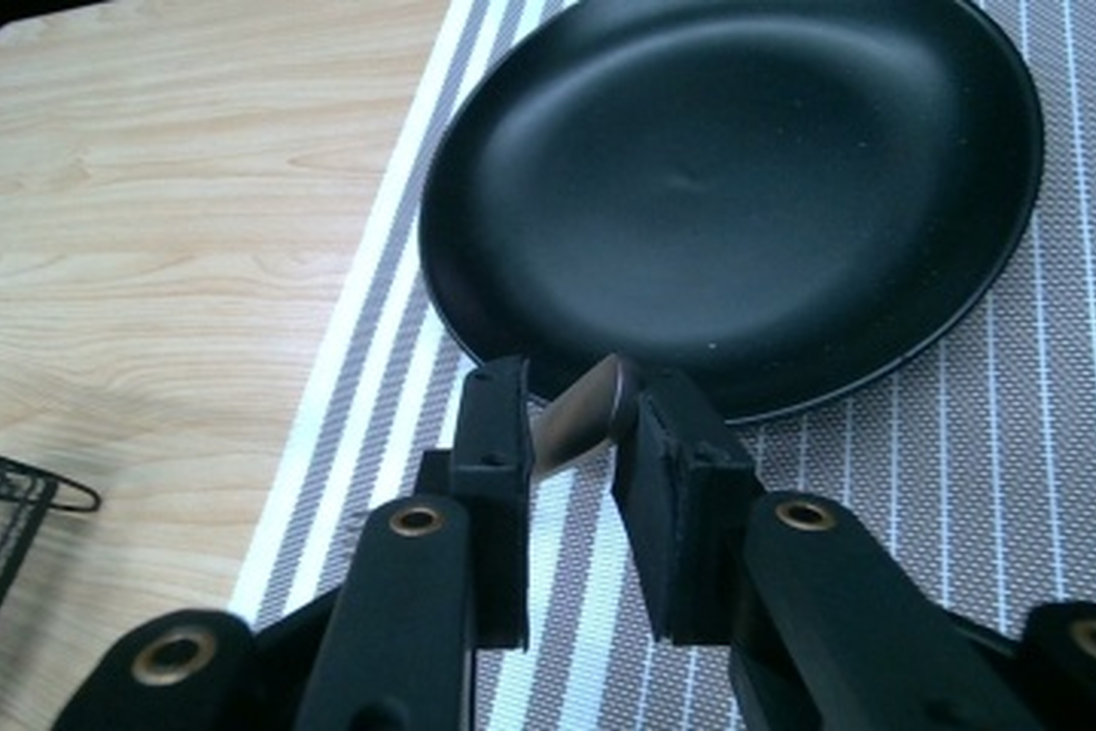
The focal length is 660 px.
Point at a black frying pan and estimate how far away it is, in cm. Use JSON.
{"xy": [729, 193], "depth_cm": 24.8}
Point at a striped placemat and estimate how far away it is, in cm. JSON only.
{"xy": [990, 458], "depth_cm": 19.0}
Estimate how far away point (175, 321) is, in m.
0.34
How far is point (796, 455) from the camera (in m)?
0.21
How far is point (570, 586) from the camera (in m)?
0.21
